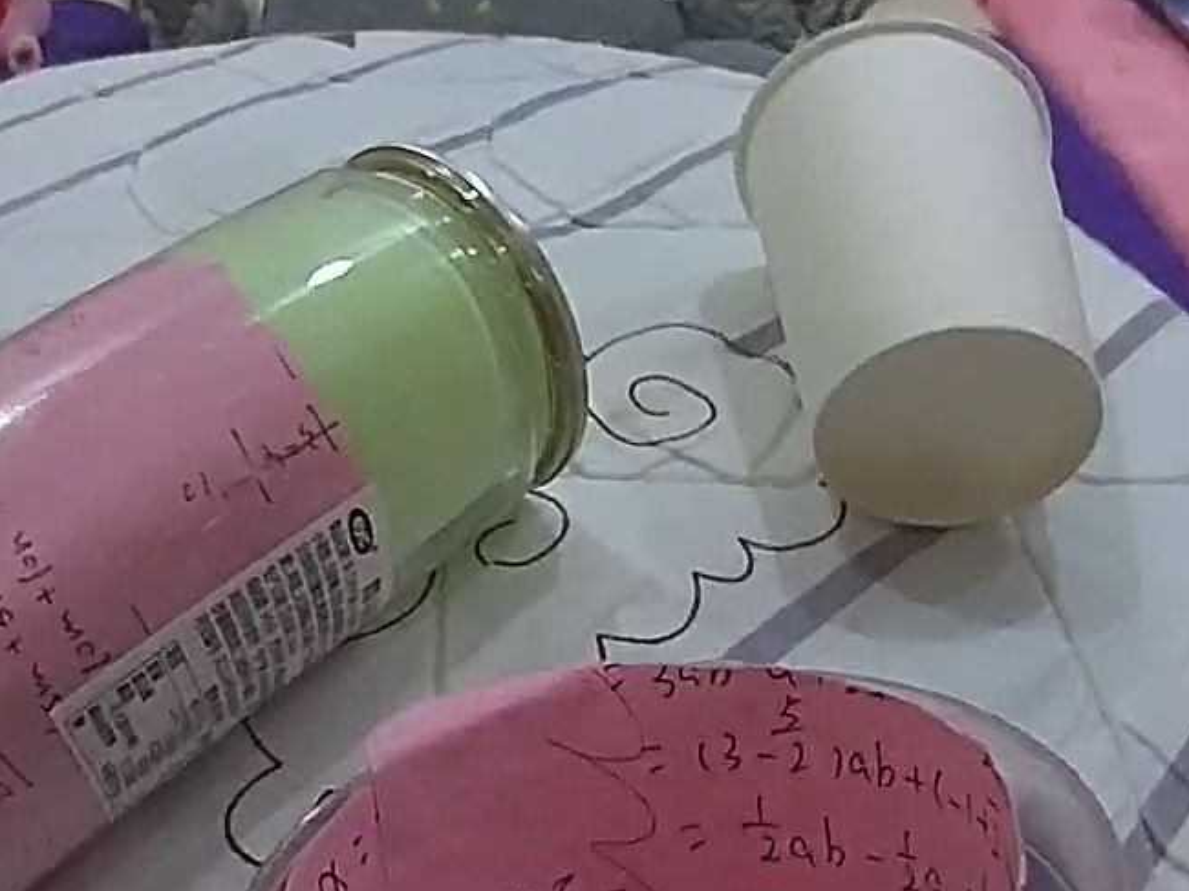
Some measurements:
Question: If someone looks at a mirrored copy of this photo, which side, right or left, should they search for the white paper cup located at [897, 154]?
Answer: left

Question: To centre the white paper cup located at [897, 154], which direction would be productive to pan, left or right?
Answer: right

